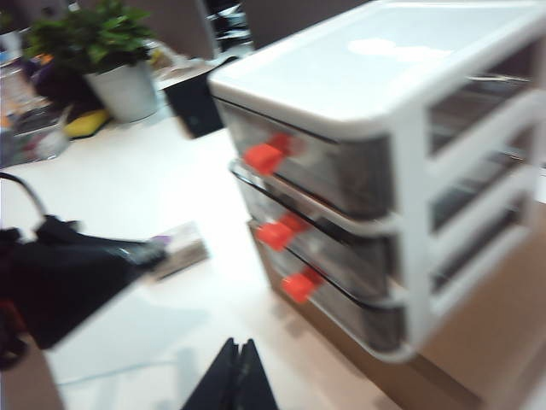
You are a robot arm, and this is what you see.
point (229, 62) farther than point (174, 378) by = 71 centimeters
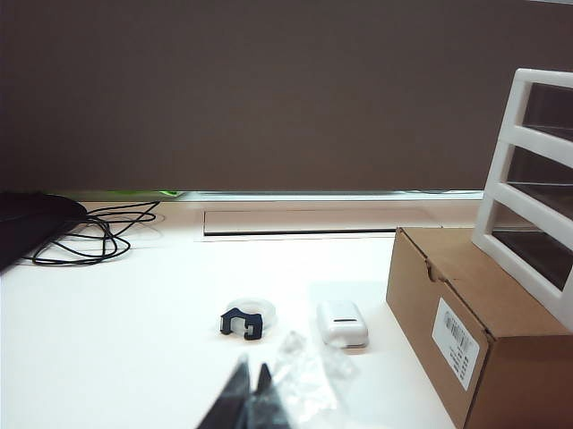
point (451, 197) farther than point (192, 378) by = 46 centimeters
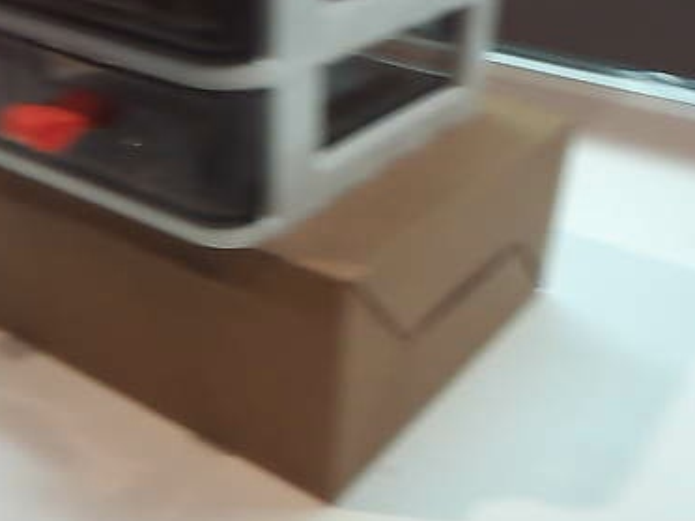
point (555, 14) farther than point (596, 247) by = 21 centimeters
